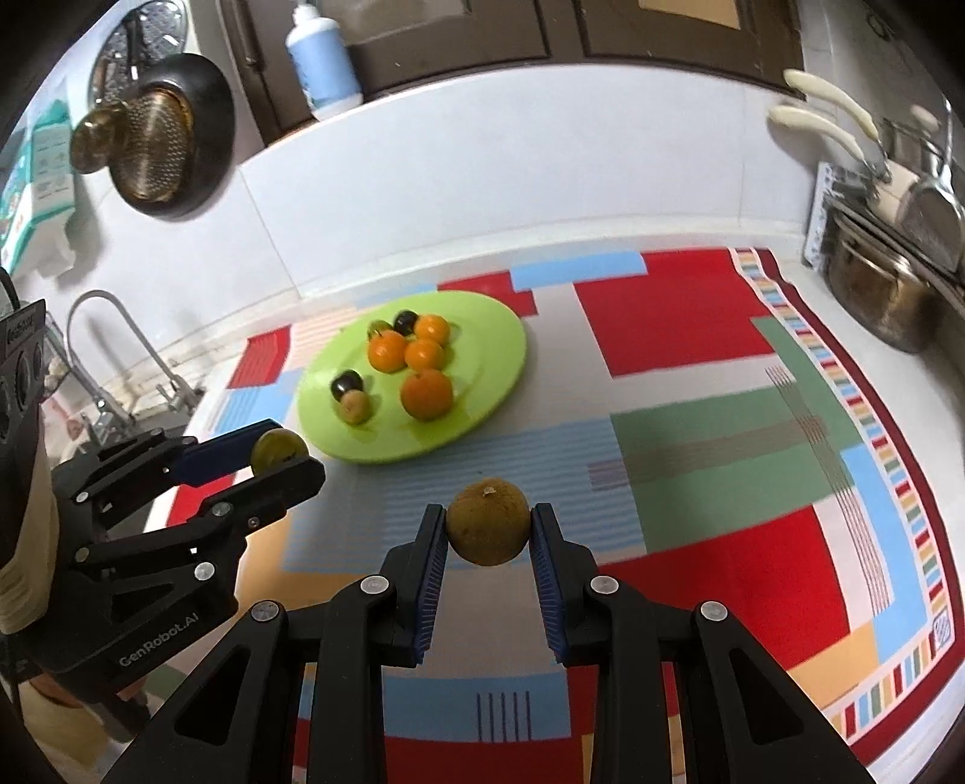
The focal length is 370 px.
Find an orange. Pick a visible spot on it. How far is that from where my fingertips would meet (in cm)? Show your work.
Where the fingertips would meet: pixel (491, 517), depth ≈ 12.9 cm
Orange: pixel (427, 390), depth ≈ 26.9 cm
Ahead = object depth - fingertip depth = 26.9 - 12.9 = 14.0 cm
Right of the fingertips ≈ -4.6 cm
Down from the fingertips ≈ -5.4 cm
Straight-line distance = √(ahead² + right² + down²) = √(14.0² + (-4.6)² + (-5.4)²) = 15.7 cm
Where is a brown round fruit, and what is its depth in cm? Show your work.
Pixel: (487, 521)
Edges: (446, 522), (529, 522)
Size in the image = 529 - 446 = 83 px
Real size ≈ 2.5 cm
Distance from the camera = focal length × real size / size in the image = 370 × 2.5 / 83 = 11.1 cm
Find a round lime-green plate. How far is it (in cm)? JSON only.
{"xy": [487, 344], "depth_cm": 32.8}
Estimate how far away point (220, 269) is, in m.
0.38
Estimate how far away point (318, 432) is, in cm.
28.9
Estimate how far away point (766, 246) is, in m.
0.35
